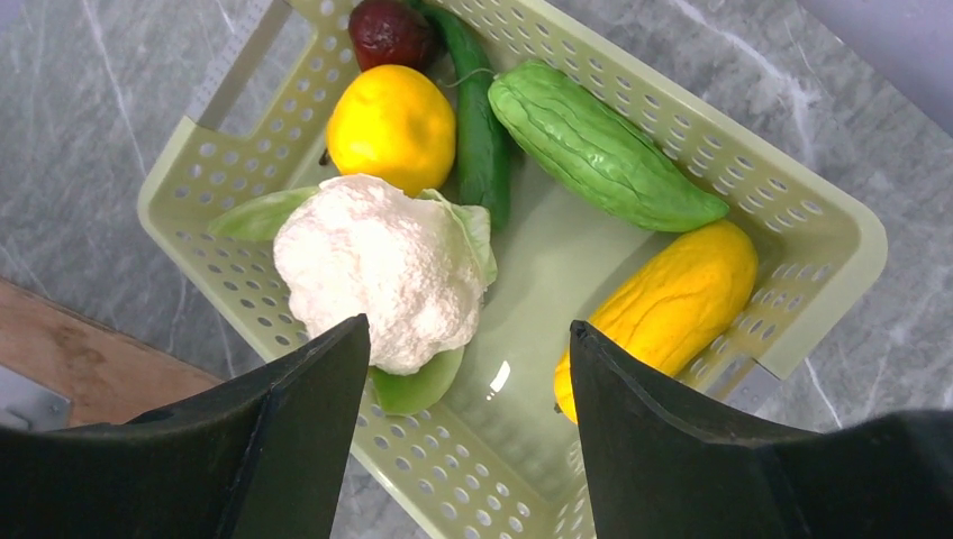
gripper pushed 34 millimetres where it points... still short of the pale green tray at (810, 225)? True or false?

true

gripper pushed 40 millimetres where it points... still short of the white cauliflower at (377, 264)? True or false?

true

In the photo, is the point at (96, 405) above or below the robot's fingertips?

below

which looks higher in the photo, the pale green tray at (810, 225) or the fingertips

the pale green tray at (810, 225)

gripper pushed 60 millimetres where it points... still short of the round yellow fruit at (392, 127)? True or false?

true

